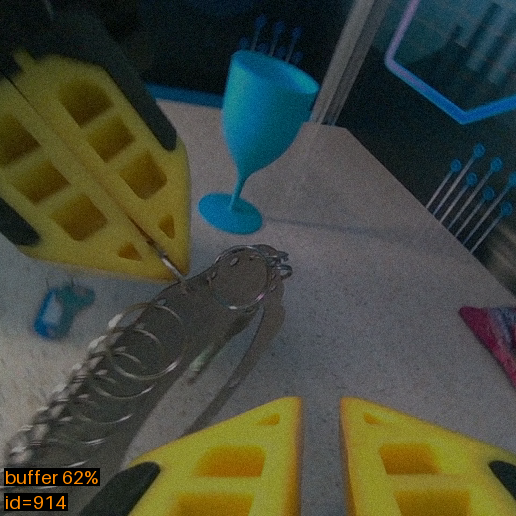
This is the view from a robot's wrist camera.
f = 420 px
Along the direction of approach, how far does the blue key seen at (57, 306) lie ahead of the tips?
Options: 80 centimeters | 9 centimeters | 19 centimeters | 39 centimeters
19 centimeters
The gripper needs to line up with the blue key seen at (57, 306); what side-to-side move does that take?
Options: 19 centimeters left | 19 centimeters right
19 centimeters left
